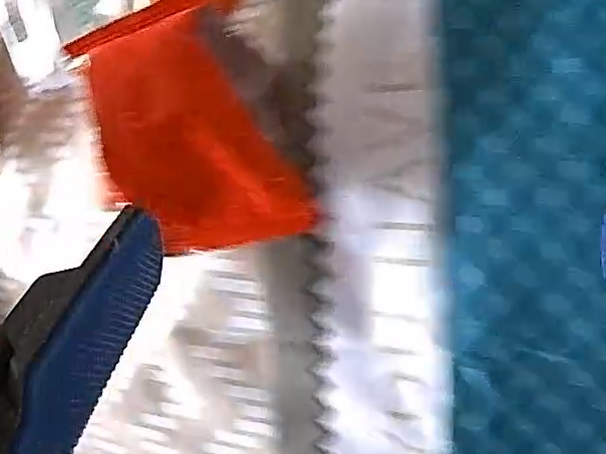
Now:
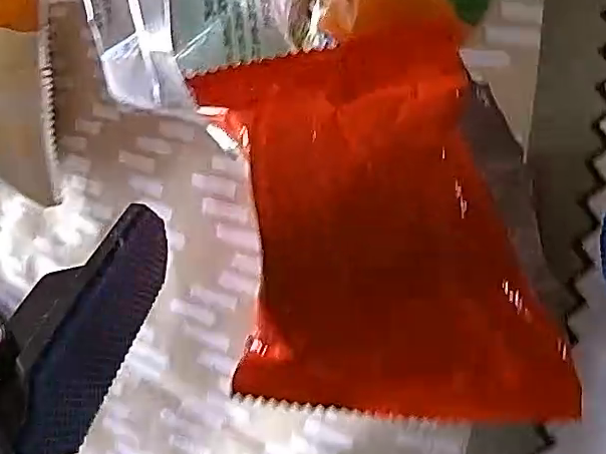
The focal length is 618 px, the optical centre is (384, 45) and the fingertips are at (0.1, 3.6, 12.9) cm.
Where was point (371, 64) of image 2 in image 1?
[151, 13]
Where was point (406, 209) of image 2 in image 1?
[189, 112]
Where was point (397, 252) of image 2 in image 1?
[187, 141]
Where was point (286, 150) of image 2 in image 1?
[114, 84]
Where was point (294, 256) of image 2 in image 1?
[125, 154]
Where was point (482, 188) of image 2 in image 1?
[238, 91]
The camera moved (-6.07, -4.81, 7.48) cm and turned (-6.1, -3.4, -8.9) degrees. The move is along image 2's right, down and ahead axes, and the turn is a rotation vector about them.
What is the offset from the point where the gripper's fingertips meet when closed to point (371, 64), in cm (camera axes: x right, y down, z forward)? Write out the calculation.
Same point in image 1: (151, 13)
Lens distortion: too large to triangulate
Estimated depth ~ 12.8 cm
Right of the camera = (x - centre x) * depth / focal length = (371 - 384) * 12.8 / 618 = -0.3 cm
Down from the camera = (y - centre y) * depth / focal length = (64 - 45) * 12.8 / 618 = 0.4 cm
From the fingertips = (right, down, depth) - fingertips = (-0.3, 0.4, 12.8) - (0.1, 3.6, 12.9) = (-0.4, -3.2, -0.1) cm
Is that point where the fingertips would close? no
